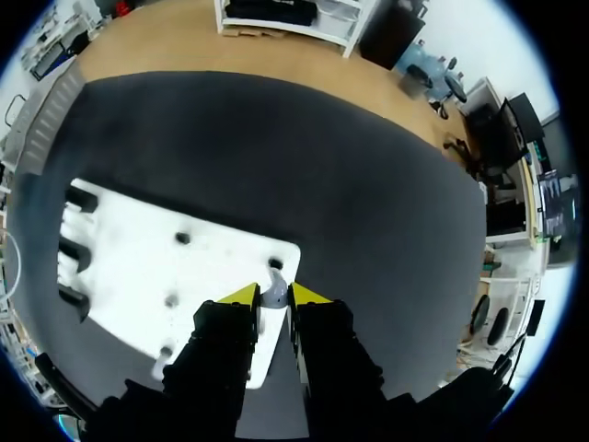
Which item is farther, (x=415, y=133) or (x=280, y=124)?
(x=415, y=133)

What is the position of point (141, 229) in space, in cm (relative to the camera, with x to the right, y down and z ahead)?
(-13.3, 1.4, 14.9)

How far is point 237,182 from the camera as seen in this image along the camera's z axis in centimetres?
17.3

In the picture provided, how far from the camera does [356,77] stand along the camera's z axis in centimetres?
116.1

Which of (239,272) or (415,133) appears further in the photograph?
(415,133)

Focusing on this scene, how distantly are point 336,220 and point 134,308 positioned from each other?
0.221 metres

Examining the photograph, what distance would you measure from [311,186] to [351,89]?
54.04 inches

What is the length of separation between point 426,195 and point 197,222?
264mm

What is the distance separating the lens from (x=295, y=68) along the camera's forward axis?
109.6 centimetres

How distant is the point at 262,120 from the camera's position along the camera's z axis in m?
0.185

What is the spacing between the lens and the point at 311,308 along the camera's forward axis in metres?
0.084

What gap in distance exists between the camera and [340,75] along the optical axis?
1142 mm

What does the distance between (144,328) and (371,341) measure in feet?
0.796

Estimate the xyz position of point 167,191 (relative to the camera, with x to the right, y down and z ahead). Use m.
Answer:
(-0.109, -0.023, 0.163)

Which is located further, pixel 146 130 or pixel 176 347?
pixel 146 130

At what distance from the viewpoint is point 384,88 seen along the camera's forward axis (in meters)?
1.188

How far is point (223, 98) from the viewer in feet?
0.603

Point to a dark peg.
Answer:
[274,265]

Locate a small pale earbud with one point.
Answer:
(273, 293)
